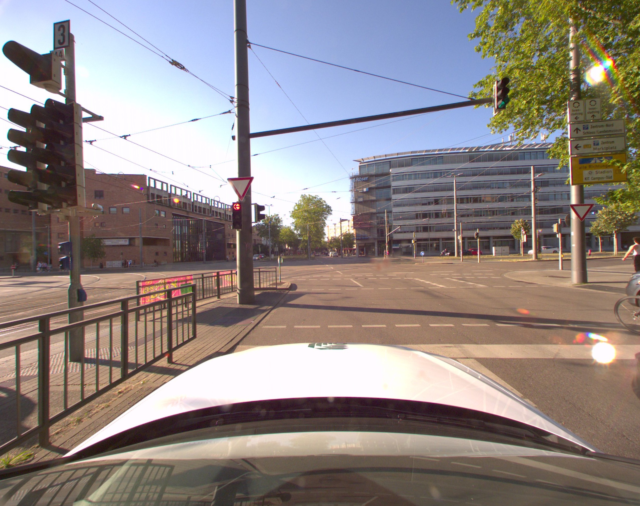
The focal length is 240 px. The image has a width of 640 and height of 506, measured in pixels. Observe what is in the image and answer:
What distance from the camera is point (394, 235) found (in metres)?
60.0

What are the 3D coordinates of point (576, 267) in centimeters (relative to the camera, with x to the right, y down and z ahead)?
(1789, 115, 1701)

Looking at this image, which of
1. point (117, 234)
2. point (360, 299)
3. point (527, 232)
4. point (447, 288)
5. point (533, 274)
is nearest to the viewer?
point (360, 299)

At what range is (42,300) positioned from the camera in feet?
32.5

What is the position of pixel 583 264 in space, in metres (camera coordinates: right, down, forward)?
(20.60, 1.06, 19.02)

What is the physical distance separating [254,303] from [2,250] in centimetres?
7976

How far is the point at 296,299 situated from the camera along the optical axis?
811 cm

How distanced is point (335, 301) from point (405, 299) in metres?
2.25

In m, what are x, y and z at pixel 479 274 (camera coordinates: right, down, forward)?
(9.65, 1.42, 14.91)

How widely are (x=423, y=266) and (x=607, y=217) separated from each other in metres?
22.5

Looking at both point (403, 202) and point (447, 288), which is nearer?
point (447, 288)

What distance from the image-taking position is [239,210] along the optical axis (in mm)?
7285

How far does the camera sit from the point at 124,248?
52546 mm

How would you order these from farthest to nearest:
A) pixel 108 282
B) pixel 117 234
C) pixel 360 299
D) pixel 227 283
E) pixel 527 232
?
1. pixel 117 234
2. pixel 527 232
3. pixel 108 282
4. pixel 227 283
5. pixel 360 299

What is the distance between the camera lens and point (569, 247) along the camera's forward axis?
57.3 meters

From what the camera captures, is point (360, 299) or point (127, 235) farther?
point (127, 235)

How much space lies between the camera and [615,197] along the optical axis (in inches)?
373

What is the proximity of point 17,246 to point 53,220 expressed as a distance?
1436cm

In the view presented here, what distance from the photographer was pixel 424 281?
12.2 meters

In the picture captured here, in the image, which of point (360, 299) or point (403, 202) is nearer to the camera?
point (360, 299)

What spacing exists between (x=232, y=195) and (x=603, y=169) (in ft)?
48.3

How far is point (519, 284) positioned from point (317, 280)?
9.55 meters

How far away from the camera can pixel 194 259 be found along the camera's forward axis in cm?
6600
